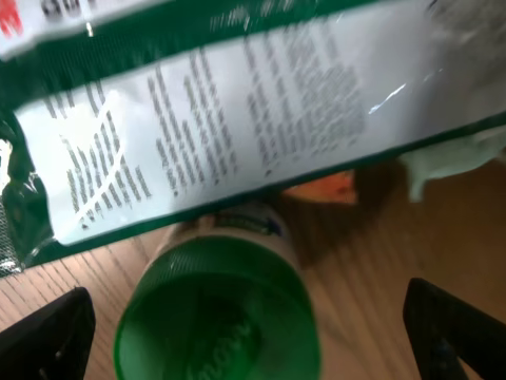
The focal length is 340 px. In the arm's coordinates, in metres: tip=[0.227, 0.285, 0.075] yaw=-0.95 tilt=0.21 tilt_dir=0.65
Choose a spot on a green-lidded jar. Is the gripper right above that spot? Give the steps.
Green-lidded jar: pixel (216, 323)
Spot straight below the gripper: (239, 314)
Gap right in the picture ≈ -0.006 m
Gap up in the picture ≈ 0.000 m
Picture right, in the arm's axes = (cos(yaw), sin(yaw)) = (cos(-0.95), sin(-0.95)) = (0.582, -0.813)
Picture up, in the arm's axes = (-sin(yaw), cos(yaw)) = (0.813, 0.582)
Move = gap right × picture right + gap up × picture up = -0.006 × (0.582, -0.813) + 0.000 × (0.813, 0.582) = (-0.003, 0.005) m
New position = tip + move = (0.227, 0.285) + (-0.003, 0.005) = (0.224, 0.290) m
Length of the move = √((-0.003)² + 0.005²) = 0.006 m
Lined up (within 0.02 m)? 0.006 < 0.02, so yes
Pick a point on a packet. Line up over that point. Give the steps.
Packet: pixel (111, 116)
Spot straight below the gripper: (239, 314)
Gap right in the picture ≈ -0.044 m
Gap up in the picture ≈ 0.054 m
Picture right, in the arm's axes = (cos(yaw), sin(yaw)) = (cos(-0.95), sin(-0.95)) = (0.582, -0.813)
Picture up, in the arm's axes = (-sin(yaw), cos(yaw)) = (0.813, 0.582)
Move = gap right × picture right + gap up × picture up = -0.044 × (0.582, -0.813) + 0.054 × (0.813, 0.582) = (0.018, 0.067) m
New position = tip + move = (0.227, 0.285) + (0.018, 0.067) = (0.245, 0.352) m
Length of the move = √(0.018² + 0.067²) = 0.069 m
Lined up already (within 0.02 m)? 0.069 ≥ 0.02, so no
